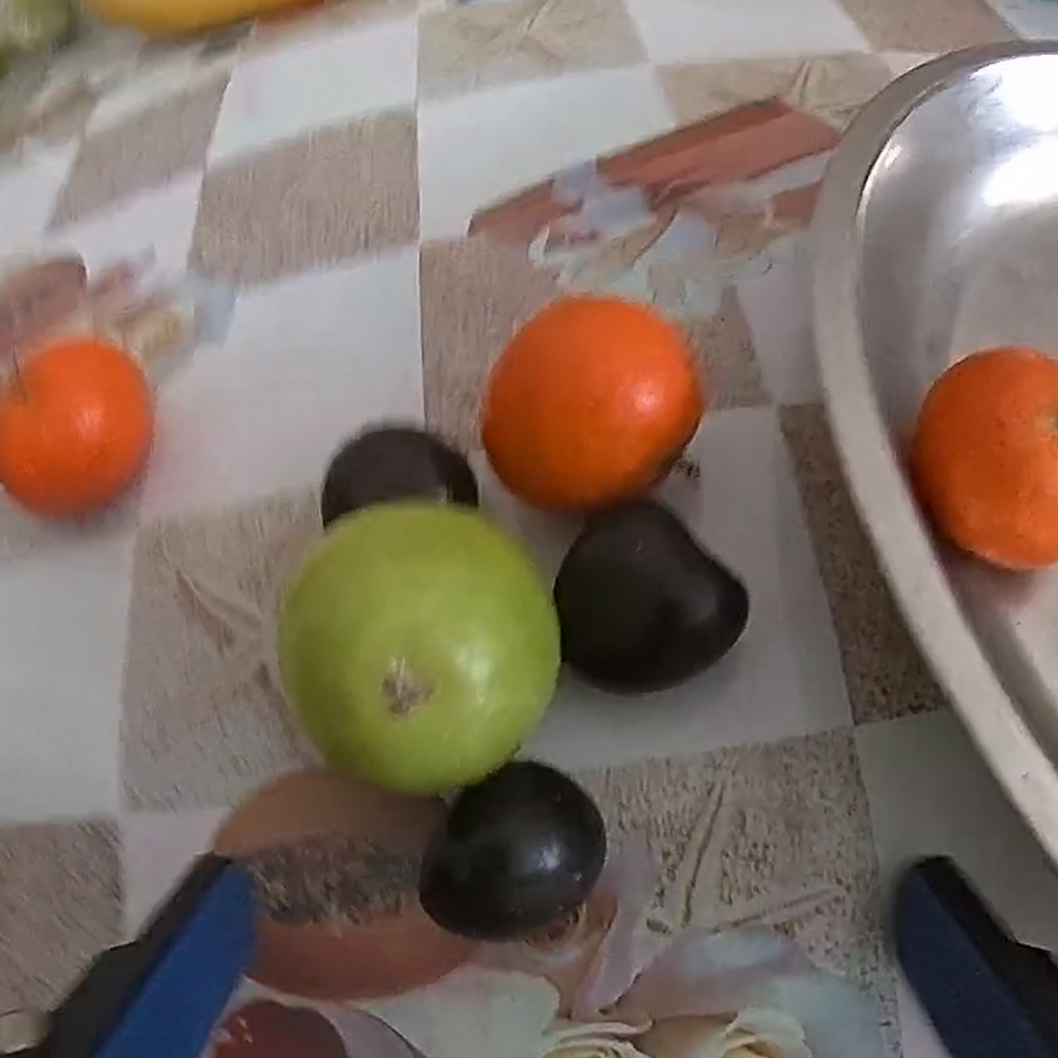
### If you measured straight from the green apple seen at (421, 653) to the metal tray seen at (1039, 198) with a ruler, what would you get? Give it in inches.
The distance of the green apple seen at (421, 653) from the metal tray seen at (1039, 198) is about 7.0 inches.

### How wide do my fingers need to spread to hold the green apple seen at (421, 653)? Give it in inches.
The green apple seen at (421, 653) is approximately 1.4 inches in width.

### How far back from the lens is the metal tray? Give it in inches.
The camera sees the metal tray at a depth of 5.7 inches.

